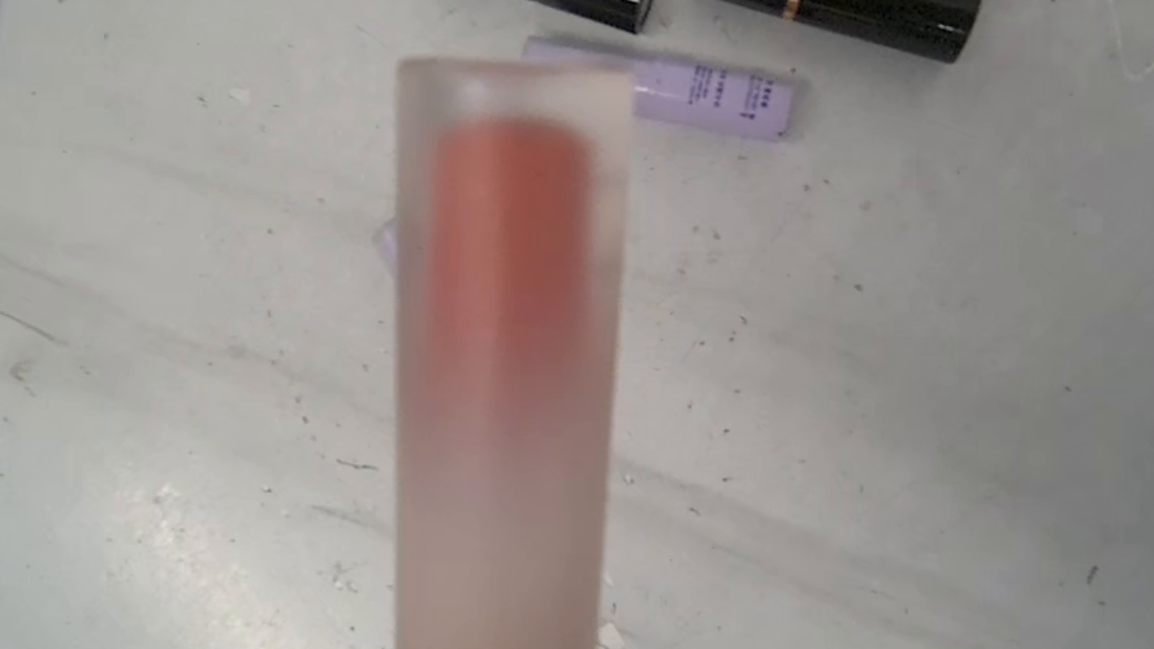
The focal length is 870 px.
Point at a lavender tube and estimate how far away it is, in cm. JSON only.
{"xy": [697, 95], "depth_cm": 25.5}
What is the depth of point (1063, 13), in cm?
25.5
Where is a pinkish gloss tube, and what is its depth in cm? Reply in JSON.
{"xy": [508, 133], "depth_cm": 6.6}
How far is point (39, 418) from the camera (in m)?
0.30
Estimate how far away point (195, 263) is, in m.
0.30
